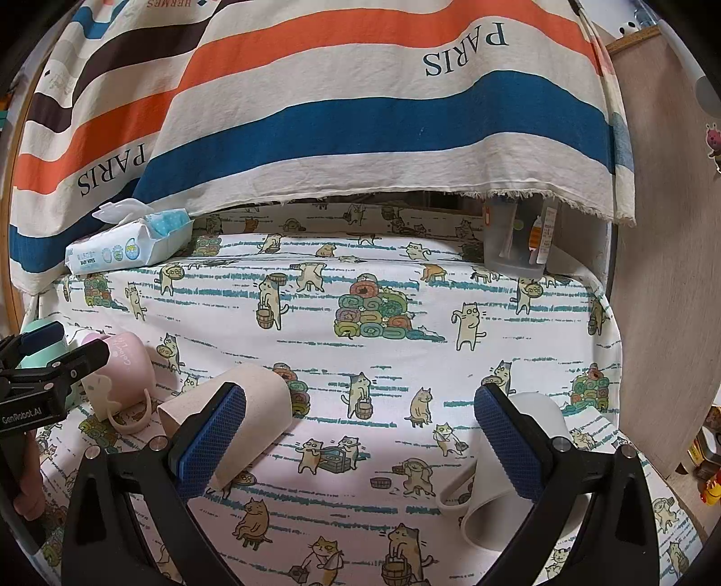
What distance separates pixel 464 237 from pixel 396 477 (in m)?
0.335

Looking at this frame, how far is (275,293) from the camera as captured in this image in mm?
258

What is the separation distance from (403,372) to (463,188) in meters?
0.197

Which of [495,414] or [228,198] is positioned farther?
[228,198]

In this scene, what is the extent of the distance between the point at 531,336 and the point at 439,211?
8.99 inches

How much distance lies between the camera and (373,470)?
20.1 cm

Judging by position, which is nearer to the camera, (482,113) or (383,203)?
(482,113)

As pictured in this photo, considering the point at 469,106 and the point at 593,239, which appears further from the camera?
the point at 593,239

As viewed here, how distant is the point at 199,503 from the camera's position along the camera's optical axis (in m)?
0.142

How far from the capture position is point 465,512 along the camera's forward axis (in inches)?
5.71

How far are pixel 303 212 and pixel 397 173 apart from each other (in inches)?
6.60

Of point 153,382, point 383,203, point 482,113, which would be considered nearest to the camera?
point 482,113

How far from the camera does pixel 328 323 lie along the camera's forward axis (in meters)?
0.264

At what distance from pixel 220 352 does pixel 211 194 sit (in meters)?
0.213

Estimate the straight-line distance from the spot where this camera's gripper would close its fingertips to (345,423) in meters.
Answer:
0.156

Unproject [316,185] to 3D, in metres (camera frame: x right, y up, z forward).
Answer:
(-0.047, 0.126, 0.276)

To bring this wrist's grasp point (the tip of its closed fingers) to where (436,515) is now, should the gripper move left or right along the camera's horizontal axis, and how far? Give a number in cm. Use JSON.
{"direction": "right", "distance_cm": 5.5}

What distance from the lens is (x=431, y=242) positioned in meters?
0.351

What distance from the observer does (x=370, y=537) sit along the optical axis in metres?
0.136

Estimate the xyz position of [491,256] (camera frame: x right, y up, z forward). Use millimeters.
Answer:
(140, 51, 268)

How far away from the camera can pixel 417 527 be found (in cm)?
14.3

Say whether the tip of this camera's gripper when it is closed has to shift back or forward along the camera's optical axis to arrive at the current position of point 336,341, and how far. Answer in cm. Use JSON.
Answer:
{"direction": "forward", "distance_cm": 14.0}

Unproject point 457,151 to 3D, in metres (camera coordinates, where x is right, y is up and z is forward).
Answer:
(0.099, 0.156, 0.240)

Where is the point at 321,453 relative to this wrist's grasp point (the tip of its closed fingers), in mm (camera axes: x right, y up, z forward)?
(-35, -96, 89)

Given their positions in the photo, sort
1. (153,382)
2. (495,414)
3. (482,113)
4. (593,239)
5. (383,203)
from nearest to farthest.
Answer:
(495,414) → (482,113) → (153,382) → (593,239) → (383,203)

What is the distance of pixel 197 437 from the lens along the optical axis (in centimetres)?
6.8

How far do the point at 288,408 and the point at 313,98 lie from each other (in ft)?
1.033
